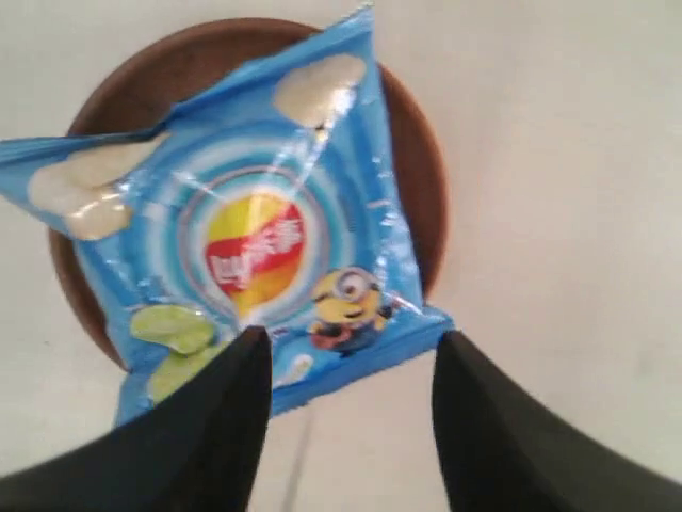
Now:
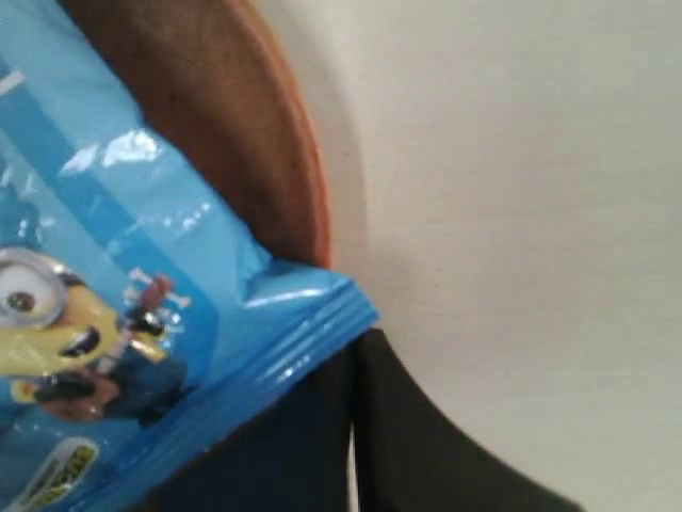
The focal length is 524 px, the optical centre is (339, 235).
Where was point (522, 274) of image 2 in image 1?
[473, 298]
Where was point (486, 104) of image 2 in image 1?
[477, 217]
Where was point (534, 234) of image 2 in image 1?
[482, 280]
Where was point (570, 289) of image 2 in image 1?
[491, 309]
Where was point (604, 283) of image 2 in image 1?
[505, 309]
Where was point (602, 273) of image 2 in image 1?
[505, 304]
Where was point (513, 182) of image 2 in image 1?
[479, 255]
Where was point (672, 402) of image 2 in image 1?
[520, 370]
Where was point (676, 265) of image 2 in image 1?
[534, 306]
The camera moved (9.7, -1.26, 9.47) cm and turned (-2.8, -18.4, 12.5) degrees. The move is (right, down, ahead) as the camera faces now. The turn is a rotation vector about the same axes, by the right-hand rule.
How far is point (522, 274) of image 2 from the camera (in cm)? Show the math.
Same point in image 1: (473, 298)
Lens distortion: small
With the camera's turn undone = (473, 298) rotated by (2.8, 18.4, -12.5) degrees = (684, 225)
Disparity in x = 684 - 522 = 162 px
Pixels from centre = 684 - 339 = 345 px
Depth = (focal length * move right - pixels from centre * move ahead) / disparity = (524 * 9.7 - 345 * 9.47) / 162 = (5082.8 - 3267.15) / 162 = 1815.65 / 162 = 11.2 cm
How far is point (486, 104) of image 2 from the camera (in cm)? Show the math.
Same point in image 1: (477, 217)
Lens distortion: small
With the camera's turn undone = (477, 217) rotated by (2.8, 18.4, -12.5) degrees = (669, 132)
Disparity in x = 669 - 486 = 183 px
Pixels from centre = 669 - 339 = 330 px
Depth = (focal length * move right - pixels from centre * move ahead) / disparity = (524 * 9.7 - 330 * 9.47) / 183 = (5082.8 - 3125.1) / 183 = 1957.7 / 183 = 10.7 cm
